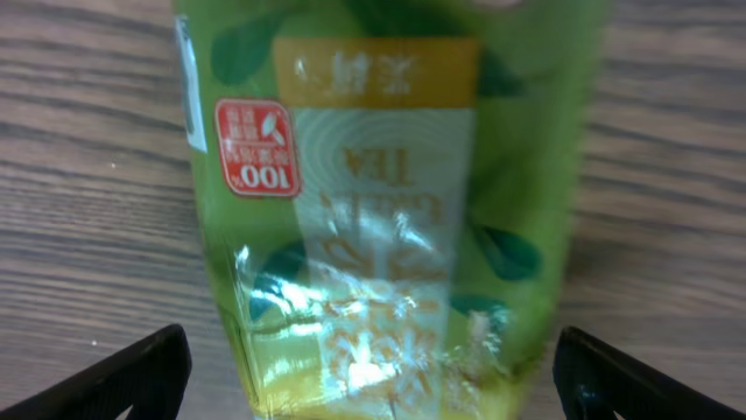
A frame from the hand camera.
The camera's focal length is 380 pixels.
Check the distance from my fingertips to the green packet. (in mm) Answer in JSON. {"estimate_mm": 61}
